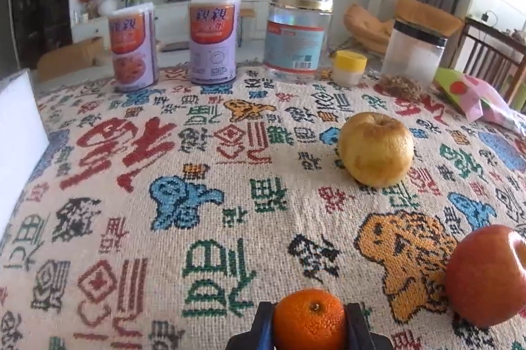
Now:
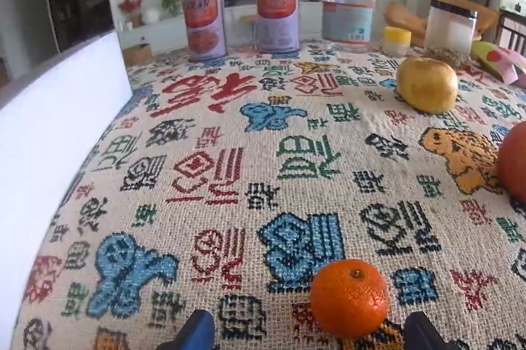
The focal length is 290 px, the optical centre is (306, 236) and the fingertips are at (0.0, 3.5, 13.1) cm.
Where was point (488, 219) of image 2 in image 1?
out of view
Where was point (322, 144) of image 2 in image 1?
[236, 256]
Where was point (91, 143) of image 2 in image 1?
[3, 224]
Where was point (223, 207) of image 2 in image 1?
out of view
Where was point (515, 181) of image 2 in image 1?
[463, 301]
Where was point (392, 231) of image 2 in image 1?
out of view
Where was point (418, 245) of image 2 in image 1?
out of view
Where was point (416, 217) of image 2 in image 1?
out of view
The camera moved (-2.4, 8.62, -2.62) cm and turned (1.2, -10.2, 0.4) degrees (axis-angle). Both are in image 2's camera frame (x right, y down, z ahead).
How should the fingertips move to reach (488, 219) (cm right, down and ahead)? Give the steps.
Same point in image 1: out of view, so can't triangulate
Estimated depth ~ 16.5 cm
Right of the camera ~ 12.0 cm
Down from the camera ~ -1.1 cm
From the fingertips = (right, down, depth) - fingertips = (12.0, -1.1, 16.5) - (0.0, 3.5, 13.1) = (12.0, -4.6, 3.4) cm
Is that point where the fingertips would close? no
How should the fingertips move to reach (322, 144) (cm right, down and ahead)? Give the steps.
Same point in image 1: (236, 256)
Lens distortion: small
With the camera's turn undone = (236, 256) rotated by (-1.2, 10.2, -0.4) degrees = (289, 262)
Parallax in y = 262 - 144 = 118 px
Pixels from centre = 262 - 236 = 26 px
Depth = (focal length * move down - pixels from centre * move ahead) / parallax = (290 * 8.62 - 26 * (-2.62)) / 118 = (2499.8 - (-68.12)) / 118 = 2567.92 / 118 = 21.8 cm
Right of the camera ~ 1.2 cm
Down from the camera ~ -7.2 cm
From the fingertips = (right, down, depth) - fingertips = (1.2, -7.2, 21.8) - (0.0, 3.5, 13.1) = (1.2, -10.7, 8.7) cm
Is that point where the fingertips would close? no
